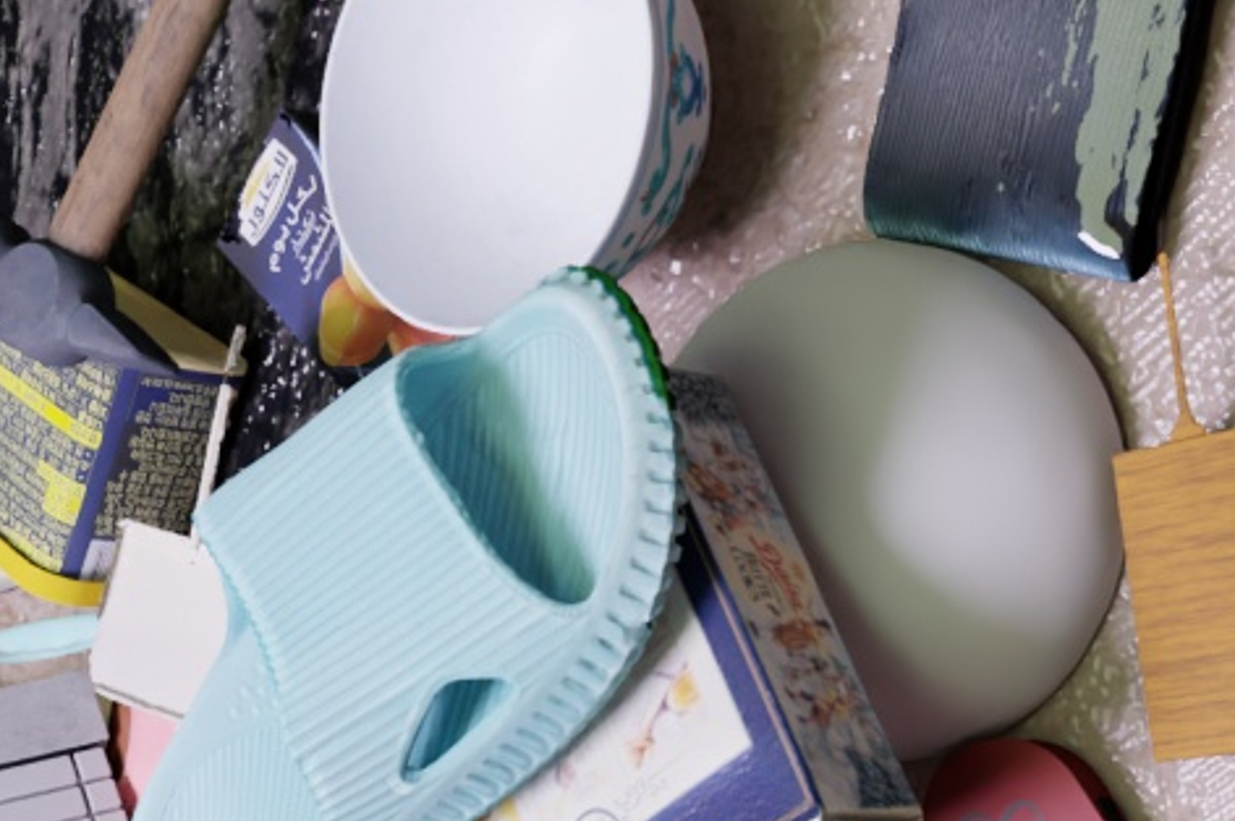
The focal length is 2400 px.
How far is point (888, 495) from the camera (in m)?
0.653
